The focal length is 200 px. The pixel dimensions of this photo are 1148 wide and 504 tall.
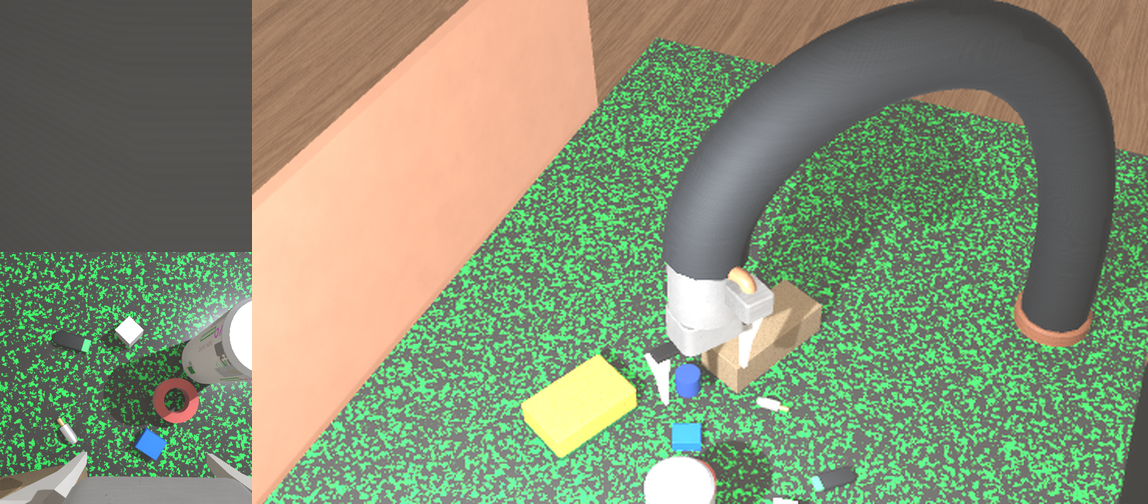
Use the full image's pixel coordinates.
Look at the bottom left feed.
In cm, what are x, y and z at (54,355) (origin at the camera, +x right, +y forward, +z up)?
(-9.3, 26.4, 2.9)

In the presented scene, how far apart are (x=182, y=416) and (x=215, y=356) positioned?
4.02 inches

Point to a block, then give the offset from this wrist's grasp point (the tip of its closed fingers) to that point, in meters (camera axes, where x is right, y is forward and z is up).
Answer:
[150,443], offset (0.014, 0.093, -0.021)

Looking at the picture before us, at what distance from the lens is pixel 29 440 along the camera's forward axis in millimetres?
258

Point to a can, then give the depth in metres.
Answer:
[245, 344], 0.139 metres

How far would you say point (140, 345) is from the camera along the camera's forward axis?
0.864ft

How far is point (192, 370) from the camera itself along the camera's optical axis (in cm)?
22.8

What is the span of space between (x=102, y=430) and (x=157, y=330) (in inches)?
5.97

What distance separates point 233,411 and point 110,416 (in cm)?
16.8

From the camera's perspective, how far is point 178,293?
26.7 centimetres

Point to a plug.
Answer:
[67, 431]

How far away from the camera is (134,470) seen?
25.4 centimetres

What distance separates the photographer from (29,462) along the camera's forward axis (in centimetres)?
25.7

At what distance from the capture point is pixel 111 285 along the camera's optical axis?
0.880 ft

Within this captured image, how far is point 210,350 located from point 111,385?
13.8 cm

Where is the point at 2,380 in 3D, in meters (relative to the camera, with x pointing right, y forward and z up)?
(-0.156, 0.263, -0.003)

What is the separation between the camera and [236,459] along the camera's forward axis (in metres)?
0.253
